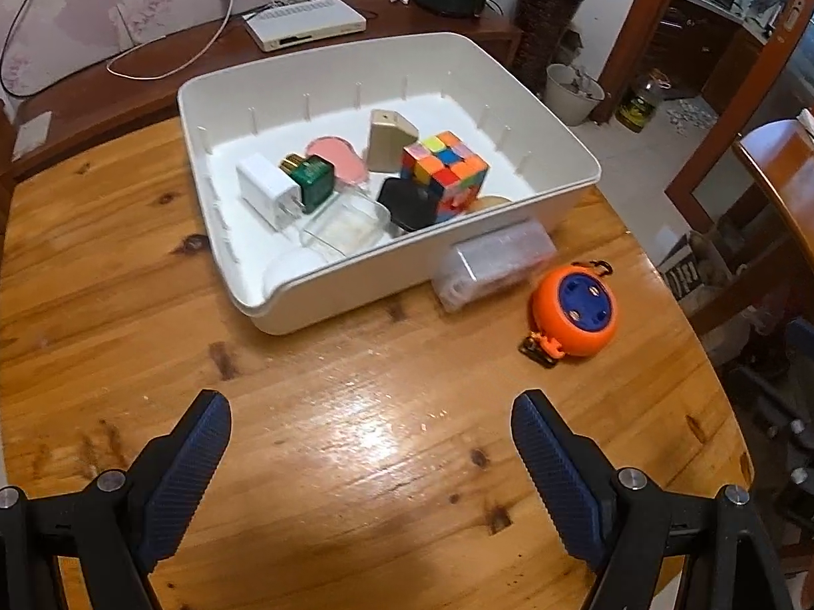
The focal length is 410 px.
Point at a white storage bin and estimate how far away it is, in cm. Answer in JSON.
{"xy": [267, 106], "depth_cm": 37.8}
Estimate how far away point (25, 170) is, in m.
0.793
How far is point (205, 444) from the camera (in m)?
0.094
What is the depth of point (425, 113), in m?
0.433
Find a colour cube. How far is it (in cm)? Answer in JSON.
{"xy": [441, 163], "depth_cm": 32.0}
